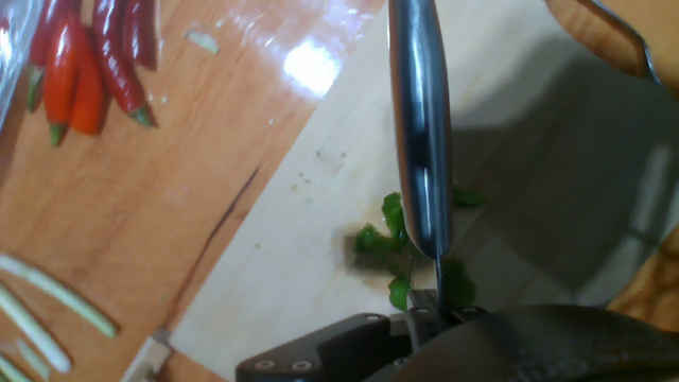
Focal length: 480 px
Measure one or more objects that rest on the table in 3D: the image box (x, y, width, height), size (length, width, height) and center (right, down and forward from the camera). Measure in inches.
1. red chili pepper: [45, 12, 35, 134], [3.4, 0.8, 0.9], [-7.1, -2.8, 12.7] in
2. red chili pepper: [70, 24, 35, 112], [2.6, 0.8, 0.7], [-6.4, -2.8, 12.8] in

